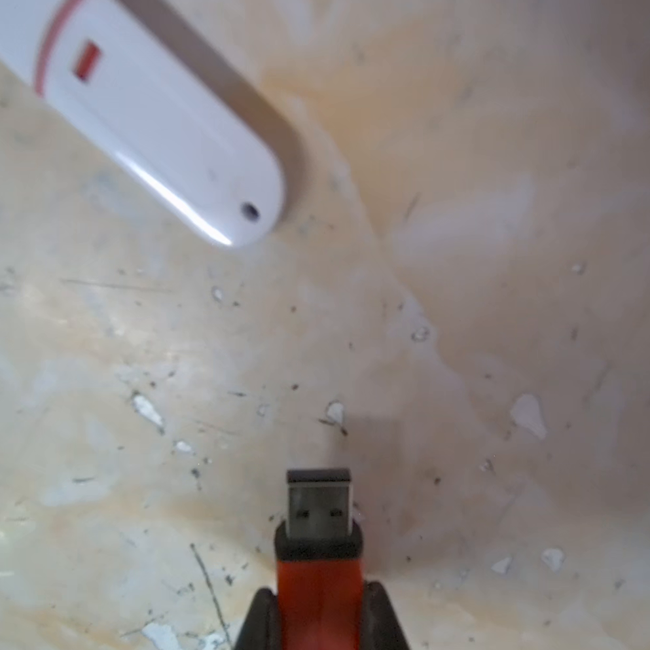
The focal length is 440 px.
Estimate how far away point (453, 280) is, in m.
0.081
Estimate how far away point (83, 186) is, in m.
0.078
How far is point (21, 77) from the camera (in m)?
0.067
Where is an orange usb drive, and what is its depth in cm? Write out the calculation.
Pixel: (317, 534)
Opposite edges: (277, 583), (362, 580)
Apparent size = sqrt((362 - 277)**2 + (583 - 580)**2) = 85 px
Physical size ~ 1.7 cm
Depth = focal length * physical size / apparent size = 440 * 1.7 / 85 = 8.8 cm
